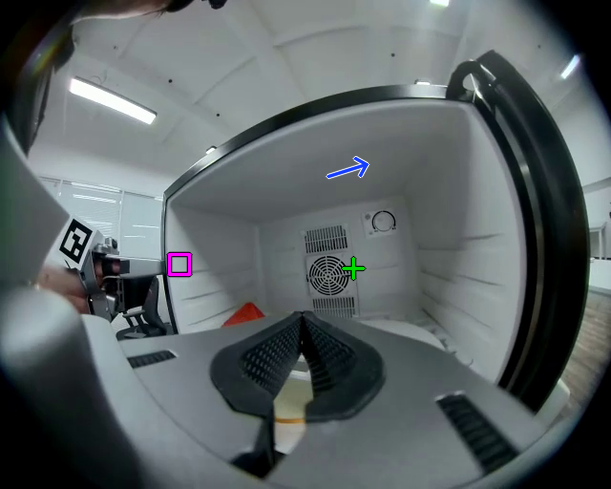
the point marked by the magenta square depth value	0.170 meters
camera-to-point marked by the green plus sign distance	0.276 meters
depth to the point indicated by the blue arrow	0.160 meters
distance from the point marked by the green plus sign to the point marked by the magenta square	0.300 meters
